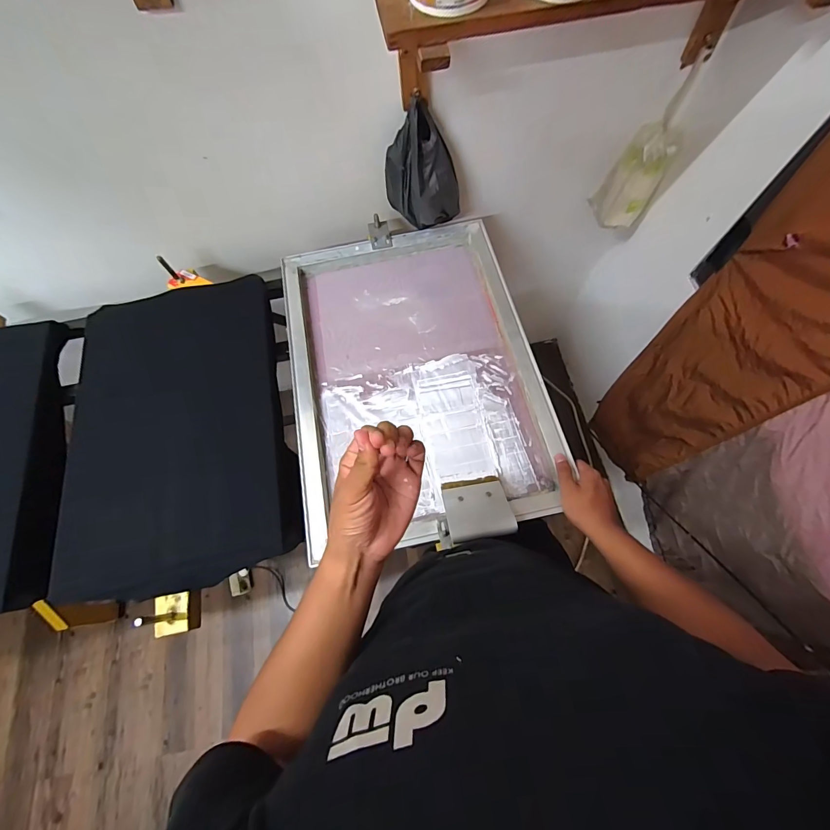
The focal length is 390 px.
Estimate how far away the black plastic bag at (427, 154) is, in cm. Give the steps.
Opposite edges: (412, 97), (442, 224)
True span ≈ 27.6 cm
Span in the image = sqrt((442 - 412)^2 + (224 - 97)^2) = 130 px
Distance from the camera = focal length * true span / span in the image = 390 * 27.6 / 130 = 82.8 cm
